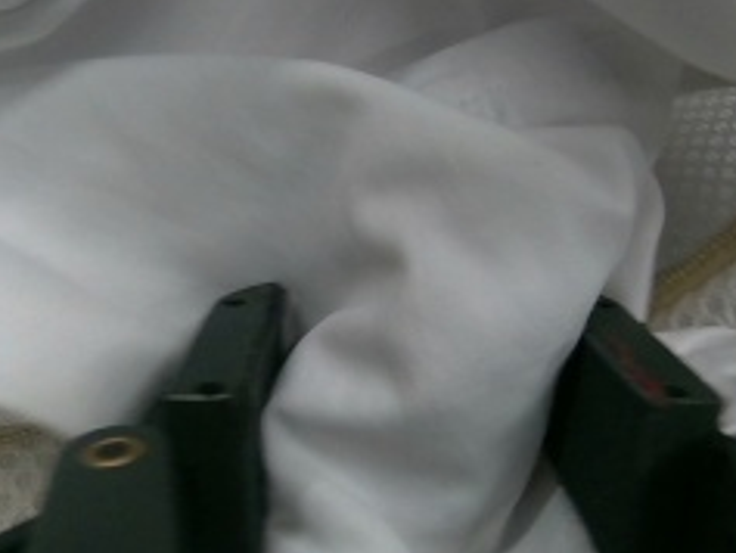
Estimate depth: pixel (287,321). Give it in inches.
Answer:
4 inches
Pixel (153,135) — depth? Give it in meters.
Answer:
0.10 meters
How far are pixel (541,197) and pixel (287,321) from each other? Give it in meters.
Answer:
0.04 meters
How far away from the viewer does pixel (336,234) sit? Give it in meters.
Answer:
0.09 meters
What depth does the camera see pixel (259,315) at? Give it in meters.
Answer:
0.09 meters
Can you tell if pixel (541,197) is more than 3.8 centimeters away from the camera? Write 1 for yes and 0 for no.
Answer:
1
